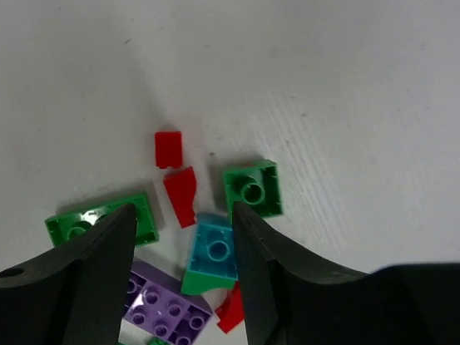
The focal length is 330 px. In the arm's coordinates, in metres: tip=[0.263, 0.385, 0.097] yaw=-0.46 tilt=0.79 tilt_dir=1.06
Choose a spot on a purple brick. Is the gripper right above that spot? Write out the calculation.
Purple brick: at (175, 317)
Spot straight below the gripper: (182, 192)
Error right in the picture ≈ -0.006 m
Error up in the picture ≈ -0.079 m
Picture right, in the arm's axes = (cos(yaw), sin(yaw)) = (cos(-0.46), sin(-0.46)) = (0.896, -0.444)
Picture up, in the arm's axes = (-sin(yaw), cos(yaw)) = (0.444, 0.896)
Move = error right × picture right + error up × picture up = -0.006 × (0.896, -0.444) + (-0.079) × (0.444, 0.896) = (-0.040, -0.068) m
New position = tip + move = (0.263, 0.385) + (-0.040, -0.068) = (0.223, 0.317) m
Distance to move = √((-0.040)² + (-0.068)²) = 0.079 m
Lined up (within 0.02 m)? 0.079 ≥ 0.02, so no
